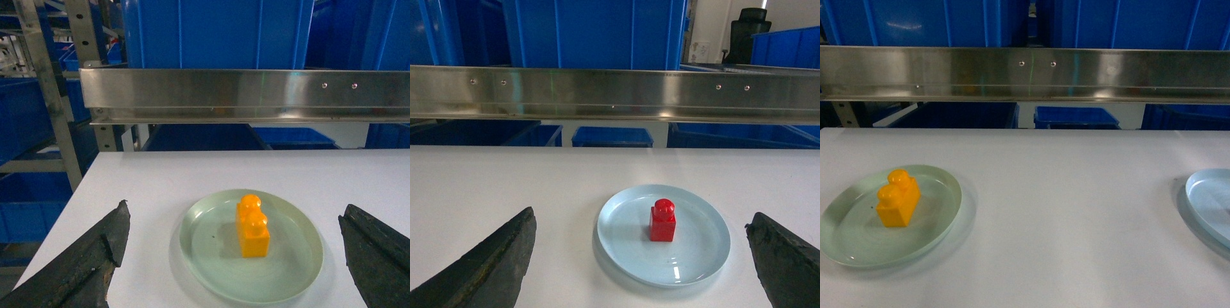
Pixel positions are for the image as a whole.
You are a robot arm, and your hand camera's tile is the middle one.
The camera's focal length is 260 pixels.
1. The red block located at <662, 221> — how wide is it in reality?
3.3 centimetres.
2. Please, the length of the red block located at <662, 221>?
6.1 centimetres.
